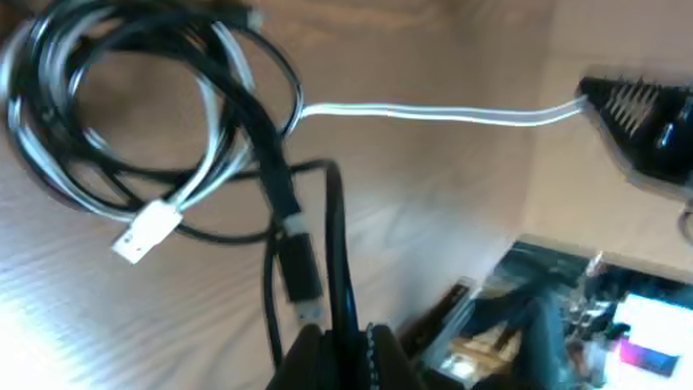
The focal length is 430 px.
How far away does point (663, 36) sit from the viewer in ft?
2.325

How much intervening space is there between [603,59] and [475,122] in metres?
0.361

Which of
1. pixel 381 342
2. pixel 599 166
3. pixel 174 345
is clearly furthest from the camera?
pixel 599 166

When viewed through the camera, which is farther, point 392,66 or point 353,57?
point 392,66

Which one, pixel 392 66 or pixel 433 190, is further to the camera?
pixel 433 190

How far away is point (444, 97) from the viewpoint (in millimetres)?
503

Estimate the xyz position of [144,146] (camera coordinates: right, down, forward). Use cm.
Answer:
(-10.6, -2.5, 22.6)

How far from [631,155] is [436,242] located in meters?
0.311

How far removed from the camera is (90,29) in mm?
187

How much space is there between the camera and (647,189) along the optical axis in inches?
31.55

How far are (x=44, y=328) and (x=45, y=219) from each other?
5.4cm

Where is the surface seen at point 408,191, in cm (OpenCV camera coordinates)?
(6.9, -0.4, 48.0)

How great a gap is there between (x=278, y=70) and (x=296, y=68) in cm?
1.8

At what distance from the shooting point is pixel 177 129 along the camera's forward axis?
0.786ft

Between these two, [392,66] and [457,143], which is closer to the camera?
[392,66]

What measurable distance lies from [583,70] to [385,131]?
1.903 ft

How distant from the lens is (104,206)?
8.29 inches

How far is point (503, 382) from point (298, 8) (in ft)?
1.453

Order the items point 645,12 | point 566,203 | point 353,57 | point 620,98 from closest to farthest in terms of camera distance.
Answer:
point 620,98 → point 353,57 → point 645,12 → point 566,203

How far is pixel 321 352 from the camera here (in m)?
0.081

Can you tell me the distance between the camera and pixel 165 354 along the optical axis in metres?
0.265

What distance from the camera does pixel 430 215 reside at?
1.787ft

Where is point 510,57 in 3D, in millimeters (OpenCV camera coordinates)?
(251, -210, 658)
